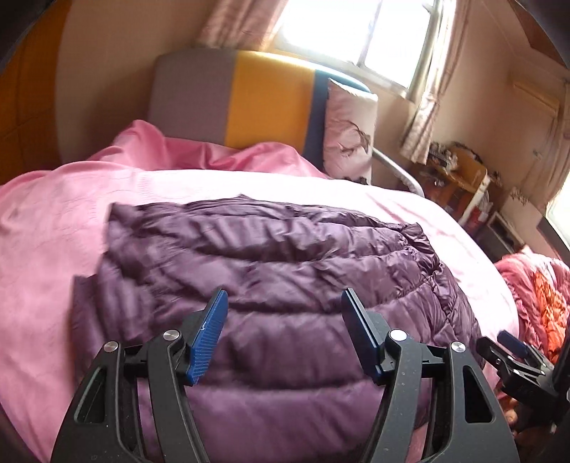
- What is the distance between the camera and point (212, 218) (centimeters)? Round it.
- 22 centimeters
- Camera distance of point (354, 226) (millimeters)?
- 282 millimeters
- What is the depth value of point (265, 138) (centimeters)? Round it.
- 91 centimeters
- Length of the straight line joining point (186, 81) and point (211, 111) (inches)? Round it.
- 7 inches
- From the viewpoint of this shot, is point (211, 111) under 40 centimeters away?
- no
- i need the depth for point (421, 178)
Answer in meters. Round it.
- 1.60 meters
